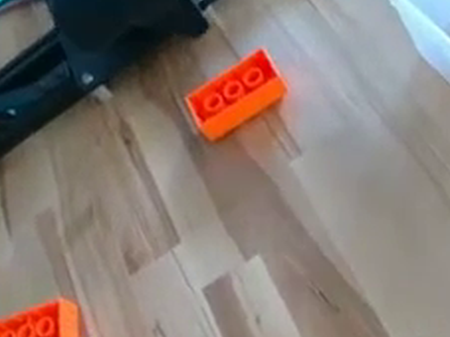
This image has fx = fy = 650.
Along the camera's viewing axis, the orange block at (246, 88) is 45 centimetres out.
